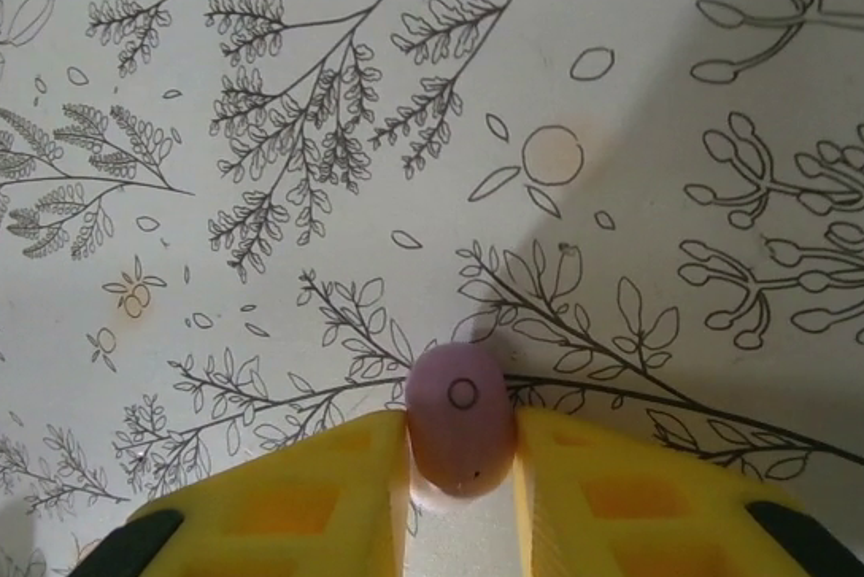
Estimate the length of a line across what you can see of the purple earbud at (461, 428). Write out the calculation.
Actual size: about 2.4 cm
Edge pixels: (456, 342), (466, 500)
Apparent size = sqrt((466 - 456)^2 + (500 - 342)^2) = 158 px
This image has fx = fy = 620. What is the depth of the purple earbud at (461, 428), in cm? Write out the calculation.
Depth = focal length * actual size / apparent size = 620 * 2.4 / 158 = 9.4 cm
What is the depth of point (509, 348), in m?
0.095
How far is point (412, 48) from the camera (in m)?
0.098
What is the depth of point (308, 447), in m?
0.078
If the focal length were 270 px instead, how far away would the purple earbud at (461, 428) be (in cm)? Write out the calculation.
Depth = focal length * actual size / apparent size = 270 * 2.4 / 158 = 4.1 cm
